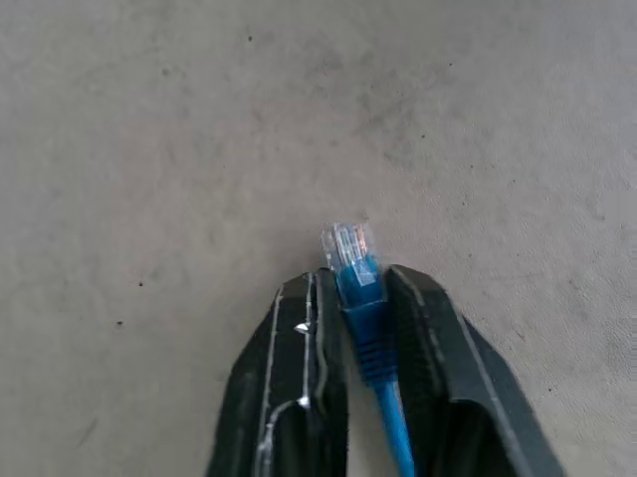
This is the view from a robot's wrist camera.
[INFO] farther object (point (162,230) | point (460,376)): point (162,230)
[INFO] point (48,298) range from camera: 11 cm
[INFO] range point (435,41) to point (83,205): 11 cm
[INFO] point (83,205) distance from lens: 12 cm
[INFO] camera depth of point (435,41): 11 cm
